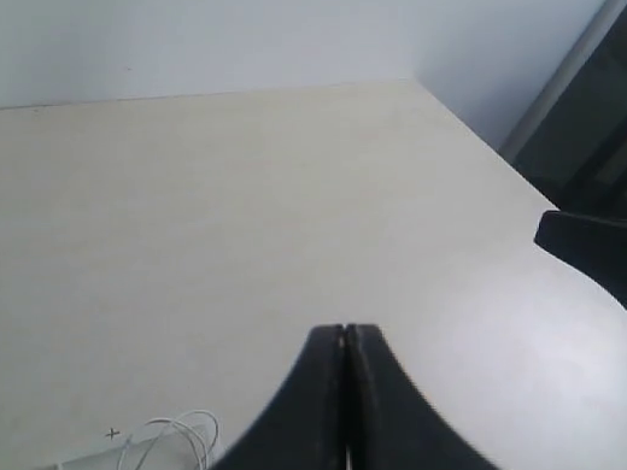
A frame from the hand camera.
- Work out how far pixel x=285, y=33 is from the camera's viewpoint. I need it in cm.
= 77.9
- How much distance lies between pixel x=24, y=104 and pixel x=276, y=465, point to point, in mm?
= 669
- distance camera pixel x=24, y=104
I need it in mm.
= 645
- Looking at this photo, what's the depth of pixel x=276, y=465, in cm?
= 7.2
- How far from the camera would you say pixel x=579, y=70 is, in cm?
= 137.9
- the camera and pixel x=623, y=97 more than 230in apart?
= no
